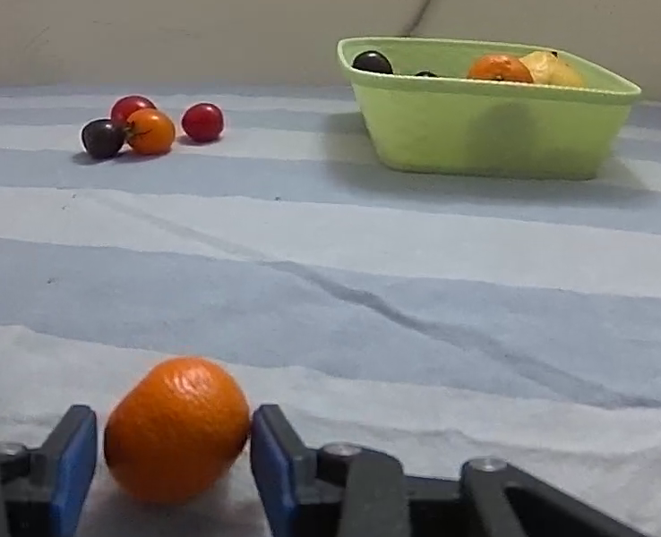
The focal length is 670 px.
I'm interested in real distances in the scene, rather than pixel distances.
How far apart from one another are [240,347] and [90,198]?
14.7 cm

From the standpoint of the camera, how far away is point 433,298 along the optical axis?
24.2 cm

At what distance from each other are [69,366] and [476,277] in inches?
6.02

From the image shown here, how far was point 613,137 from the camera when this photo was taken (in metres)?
0.34

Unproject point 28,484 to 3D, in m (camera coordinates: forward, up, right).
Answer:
(0.089, -0.033, -0.044)

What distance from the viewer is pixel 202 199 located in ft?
1.03

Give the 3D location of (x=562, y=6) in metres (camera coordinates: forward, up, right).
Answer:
(0.544, 0.229, 0.220)

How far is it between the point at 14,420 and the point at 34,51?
53.4cm

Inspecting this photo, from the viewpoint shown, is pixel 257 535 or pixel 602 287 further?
pixel 602 287

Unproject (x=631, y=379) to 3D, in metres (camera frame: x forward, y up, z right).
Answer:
(0.202, -0.036, 0.101)

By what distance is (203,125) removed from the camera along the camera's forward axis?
0.39 m

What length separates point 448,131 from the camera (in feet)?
1.10

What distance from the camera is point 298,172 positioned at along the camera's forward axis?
13.66 inches

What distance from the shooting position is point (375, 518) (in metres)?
0.08

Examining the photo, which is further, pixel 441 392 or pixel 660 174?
pixel 660 174

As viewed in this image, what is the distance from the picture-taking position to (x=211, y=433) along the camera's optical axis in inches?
5.16

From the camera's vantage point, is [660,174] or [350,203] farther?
[660,174]

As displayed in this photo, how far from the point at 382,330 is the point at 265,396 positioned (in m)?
0.05

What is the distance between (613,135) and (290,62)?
337mm

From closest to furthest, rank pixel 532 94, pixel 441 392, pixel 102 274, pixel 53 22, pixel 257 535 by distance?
pixel 257 535
pixel 441 392
pixel 102 274
pixel 532 94
pixel 53 22

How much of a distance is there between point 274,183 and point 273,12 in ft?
1.00

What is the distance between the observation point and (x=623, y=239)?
0.29 metres

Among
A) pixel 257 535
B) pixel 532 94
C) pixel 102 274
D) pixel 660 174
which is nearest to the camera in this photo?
pixel 257 535
